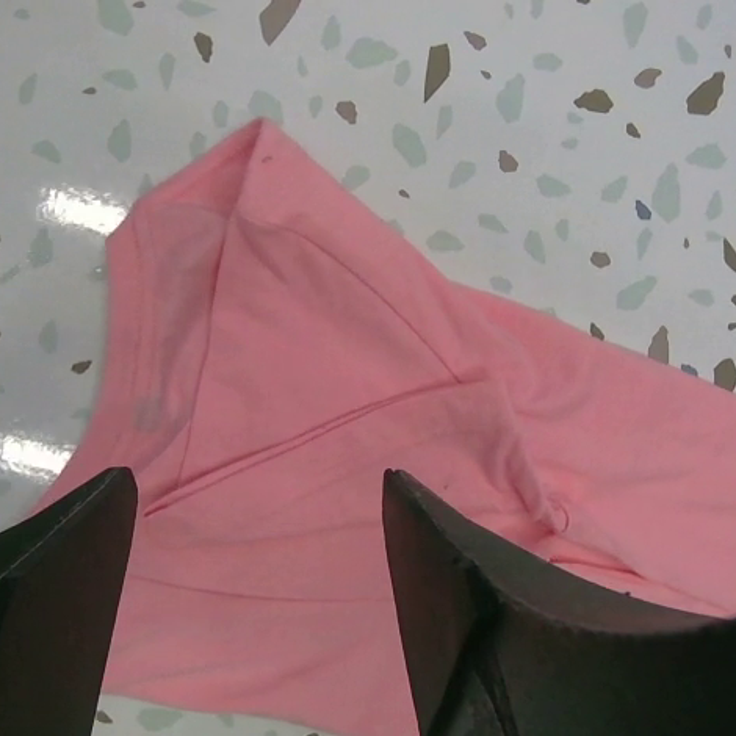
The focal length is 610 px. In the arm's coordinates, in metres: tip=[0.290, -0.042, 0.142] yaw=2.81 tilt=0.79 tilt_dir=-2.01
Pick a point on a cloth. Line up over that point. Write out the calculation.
Cloth: pixel (292, 353)
Spot straight below the gripper: (236, 417)
Offset right in the picture ≈ 0.025 m
Offset up in the picture ≈ 0.030 m
Picture right, in the arm's axes = (cos(yaw), sin(yaw)) = (cos(2.81), sin(2.81)) = (-0.946, 0.326)
Picture up, in the arm's axes = (-sin(yaw), cos(yaw)) = (-0.326, -0.946)
Move = offset right × picture right + offset up × picture up = 0.025 × (-0.946, 0.326) + 0.030 × (-0.326, -0.946) = (-0.033, -0.020) m
New position = tip + move = (0.290, -0.042) + (-0.033, -0.020) = (0.257, -0.062) m
Distance to move = √((-0.033)² + (-0.020)²) = 0.039 m
Already lined up (within 0.02 m)? 0.039 ≥ 0.02, so no
